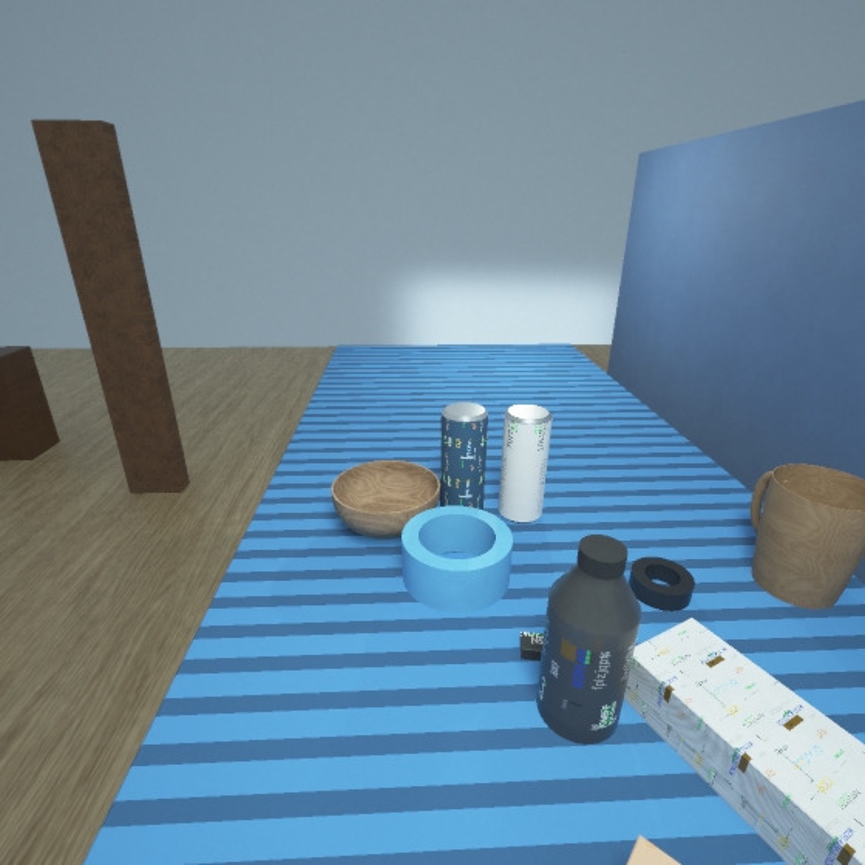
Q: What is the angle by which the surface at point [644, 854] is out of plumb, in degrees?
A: 90 deg
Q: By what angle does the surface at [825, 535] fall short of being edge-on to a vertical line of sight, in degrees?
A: 2 deg
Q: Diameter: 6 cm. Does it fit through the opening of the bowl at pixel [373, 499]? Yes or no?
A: yes
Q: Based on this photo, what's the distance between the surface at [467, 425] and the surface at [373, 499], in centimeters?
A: 16 cm
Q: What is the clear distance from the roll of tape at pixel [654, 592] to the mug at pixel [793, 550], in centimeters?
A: 7 cm
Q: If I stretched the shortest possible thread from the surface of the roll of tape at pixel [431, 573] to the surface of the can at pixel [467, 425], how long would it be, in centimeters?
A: 4 cm
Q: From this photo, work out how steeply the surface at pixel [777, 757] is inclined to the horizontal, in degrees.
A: 0 deg
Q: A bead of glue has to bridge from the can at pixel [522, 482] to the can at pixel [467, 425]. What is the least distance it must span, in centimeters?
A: 2 cm
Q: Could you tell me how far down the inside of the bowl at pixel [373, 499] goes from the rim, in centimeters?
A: 4 cm
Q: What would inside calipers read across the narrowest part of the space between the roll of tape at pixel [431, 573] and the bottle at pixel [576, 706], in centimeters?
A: 9 cm
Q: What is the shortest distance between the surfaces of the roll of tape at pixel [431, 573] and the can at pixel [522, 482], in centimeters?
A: 6 cm
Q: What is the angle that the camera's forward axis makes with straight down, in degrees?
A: 66 deg
